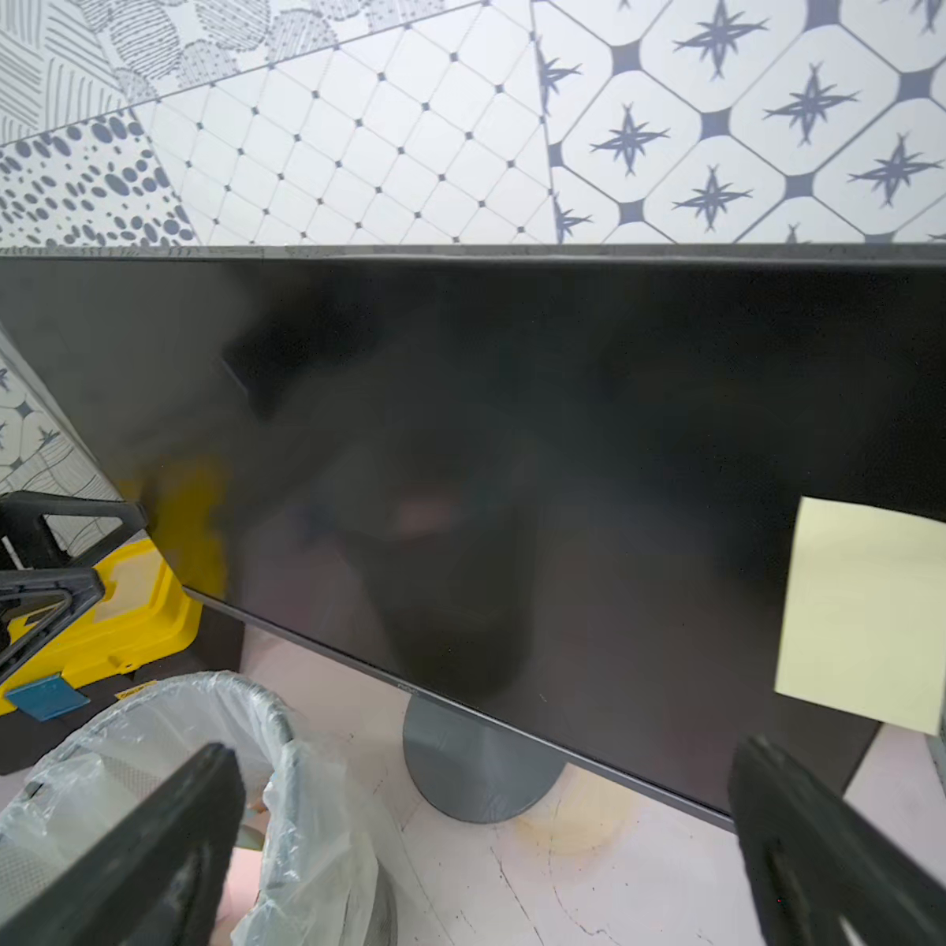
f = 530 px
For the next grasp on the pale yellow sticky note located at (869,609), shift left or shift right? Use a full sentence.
Aligning the TCP with the pale yellow sticky note located at (869,609) requires a shift to the right.
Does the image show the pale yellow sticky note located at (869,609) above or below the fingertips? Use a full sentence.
The pale yellow sticky note located at (869,609) appears above the fingertips in the image.
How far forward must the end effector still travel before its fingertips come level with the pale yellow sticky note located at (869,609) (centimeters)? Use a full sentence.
Moving straight along its axis, the tool tip reaches the level of the pale yellow sticky note located at (869,609) after 9.2 cm.
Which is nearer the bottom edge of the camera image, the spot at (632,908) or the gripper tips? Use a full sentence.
The spot at (632,908) is closer to the bottom edge than the gripper tips.
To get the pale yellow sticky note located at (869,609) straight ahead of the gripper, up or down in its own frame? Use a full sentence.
In gripper coordinates, pointing straight at the pale yellow sticky note located at (869,609) requires the gripper to move down.
